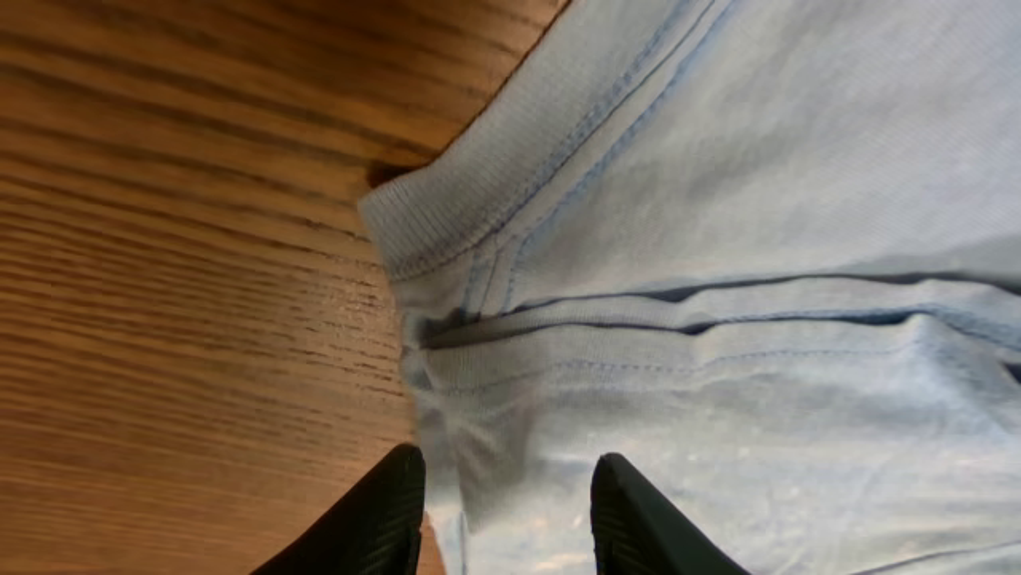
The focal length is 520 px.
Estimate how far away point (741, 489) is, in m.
0.155
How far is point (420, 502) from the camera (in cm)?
9.8
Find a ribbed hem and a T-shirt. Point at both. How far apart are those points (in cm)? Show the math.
Ribbed hem: at (434, 213), depth ≈ 10.5 cm
T-shirt: at (699, 248), depth ≈ 11.2 cm
Gap across the image ≈ 5.7 cm
Depth gap = 11.2 - 10.5 = 0.7 cm
Straight-line distance = √(gap across the image² + depth gap²) = √(5.7² + 0.7²) = 5.7 cm
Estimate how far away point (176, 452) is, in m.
0.136
